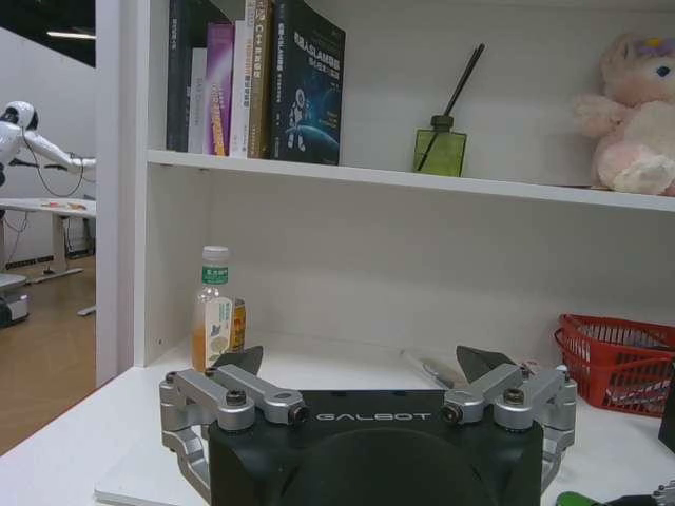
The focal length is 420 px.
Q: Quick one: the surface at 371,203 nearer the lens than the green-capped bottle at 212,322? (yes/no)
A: no
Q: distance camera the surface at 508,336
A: about 80.6 cm
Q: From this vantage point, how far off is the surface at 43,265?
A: about 412.8 cm
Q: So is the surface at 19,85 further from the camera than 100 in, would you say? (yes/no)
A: yes
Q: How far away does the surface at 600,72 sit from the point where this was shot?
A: about 71.5 cm
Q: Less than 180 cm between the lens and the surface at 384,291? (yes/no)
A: yes
